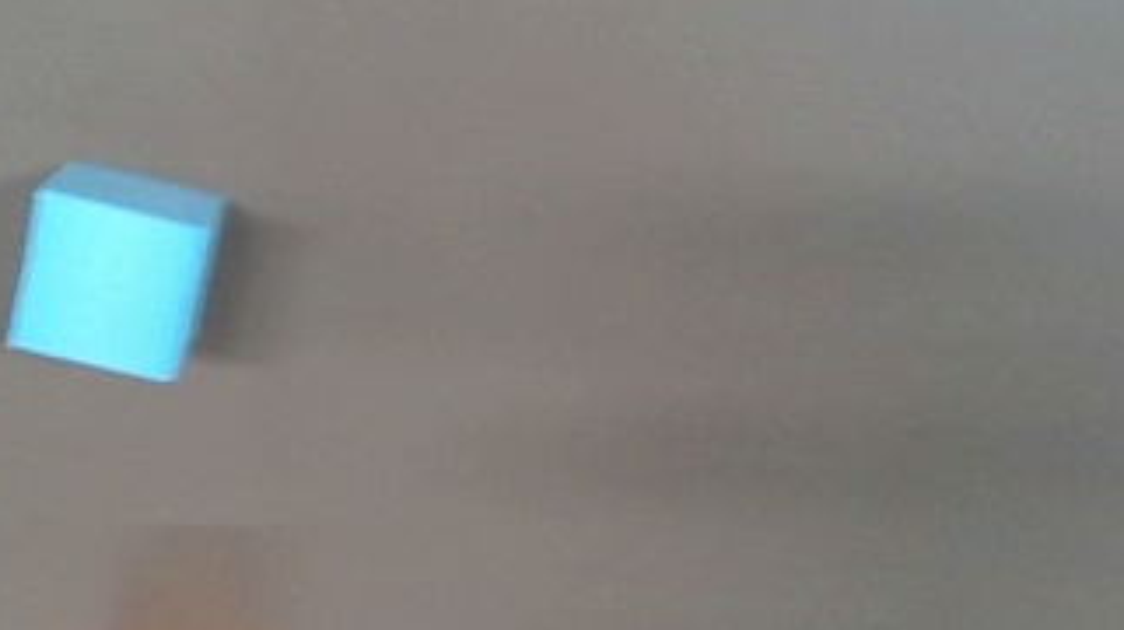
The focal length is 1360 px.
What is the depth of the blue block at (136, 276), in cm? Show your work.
Actual span ≈ 6.6 cm
Opposite edges: (27, 250), (207, 293)
Apparent span = √((207 − 27)² + (293 − 250)²) = 185 px
Depth = focal length × actual span ÷ apparent span = 1360 × 6.6 ÷ 185 = 48.5 cm
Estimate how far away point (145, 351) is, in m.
0.501
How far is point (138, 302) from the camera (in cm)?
49.5
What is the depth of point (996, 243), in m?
0.558
